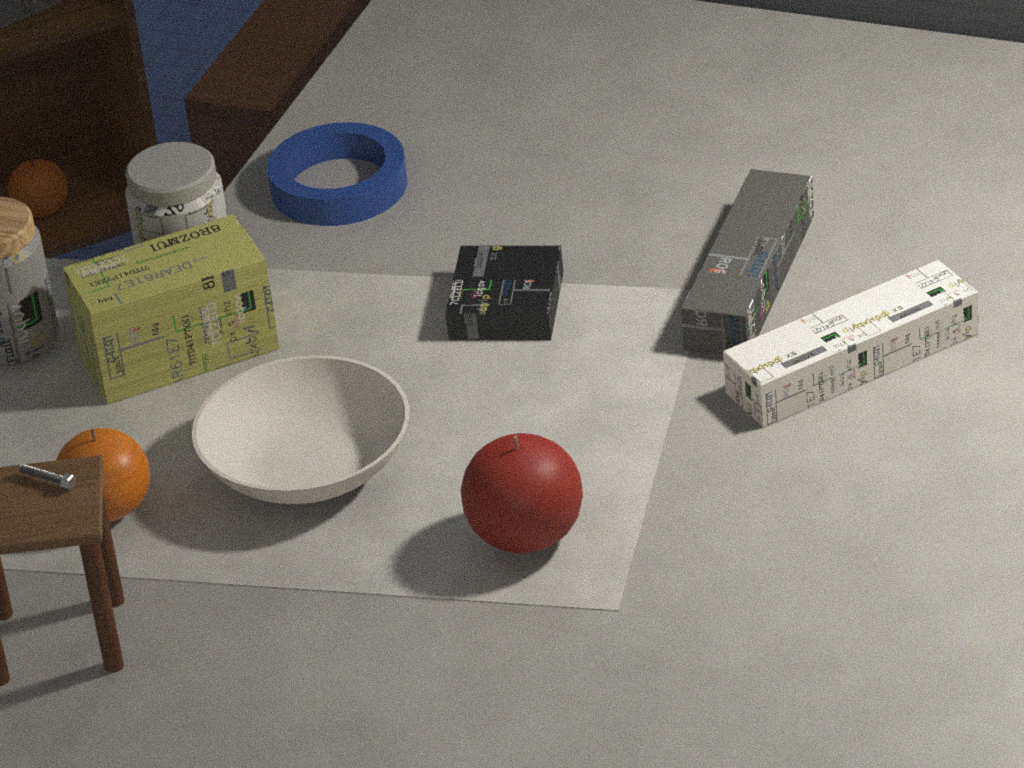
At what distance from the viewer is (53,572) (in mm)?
2478

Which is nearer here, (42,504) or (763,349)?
(42,504)

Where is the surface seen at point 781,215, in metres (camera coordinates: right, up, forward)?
(0.194, 0.122, 2.669)

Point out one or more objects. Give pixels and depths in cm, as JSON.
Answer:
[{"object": "bolt", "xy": [49, 476], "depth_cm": 236.1}]

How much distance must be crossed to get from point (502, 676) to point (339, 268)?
0.479 m

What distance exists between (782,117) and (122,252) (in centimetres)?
54.0

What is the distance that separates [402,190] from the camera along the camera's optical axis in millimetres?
2798

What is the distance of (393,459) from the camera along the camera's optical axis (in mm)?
2542

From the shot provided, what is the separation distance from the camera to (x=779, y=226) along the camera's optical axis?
104.64 inches

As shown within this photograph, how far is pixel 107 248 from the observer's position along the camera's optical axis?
440.4cm

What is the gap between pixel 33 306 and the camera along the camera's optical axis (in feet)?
8.670

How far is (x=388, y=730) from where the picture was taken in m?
2.324

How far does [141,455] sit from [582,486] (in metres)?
0.299

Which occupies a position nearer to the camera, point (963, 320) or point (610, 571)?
point (610, 571)

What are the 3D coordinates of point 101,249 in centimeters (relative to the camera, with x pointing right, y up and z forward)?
(-48.9, 16.0, 440.3)

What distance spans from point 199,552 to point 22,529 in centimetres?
18.1

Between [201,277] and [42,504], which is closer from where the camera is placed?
[42,504]

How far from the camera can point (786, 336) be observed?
2553 millimetres
